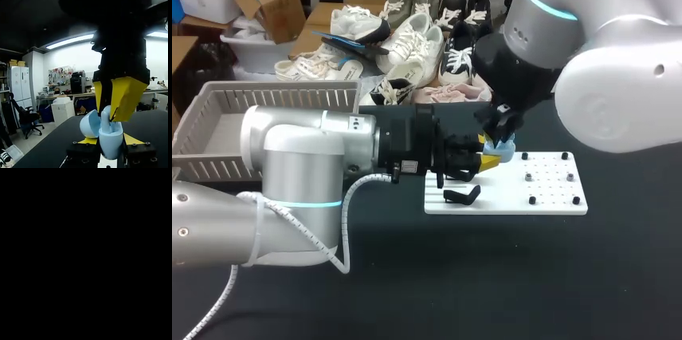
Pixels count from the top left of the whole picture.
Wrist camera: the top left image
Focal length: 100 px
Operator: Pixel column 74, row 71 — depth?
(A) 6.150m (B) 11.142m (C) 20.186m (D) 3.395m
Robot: D
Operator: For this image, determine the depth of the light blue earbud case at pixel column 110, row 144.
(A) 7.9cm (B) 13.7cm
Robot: A
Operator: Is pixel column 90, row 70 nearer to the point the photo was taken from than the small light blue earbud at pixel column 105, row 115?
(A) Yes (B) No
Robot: B
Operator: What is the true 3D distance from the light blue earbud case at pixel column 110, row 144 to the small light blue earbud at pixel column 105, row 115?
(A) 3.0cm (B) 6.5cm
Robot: A
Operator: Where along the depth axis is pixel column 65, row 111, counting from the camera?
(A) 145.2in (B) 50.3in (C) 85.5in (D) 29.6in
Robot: C
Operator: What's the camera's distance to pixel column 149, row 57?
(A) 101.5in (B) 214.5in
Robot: A
